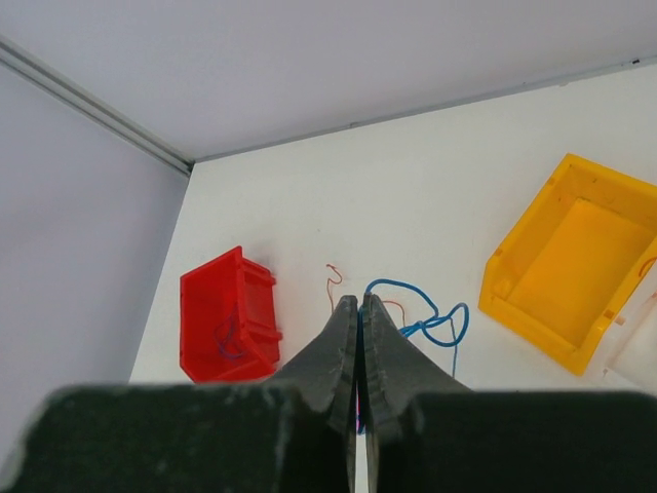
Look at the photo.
Question: depth of the spot at (363, 197)
Answer: Around 65 cm.

Question: For this photo, is the spot at (488, 116) or the spot at (629, 155) closer to the camera?
Answer: The spot at (629, 155).

Question: Need depth of the spot at (67, 210) from the camera.
Answer: Around 78 cm.

Question: In terms of depth, which comes first from the camera: the spot at (611, 65) or the spot at (234, 60)?
Answer: The spot at (611, 65).

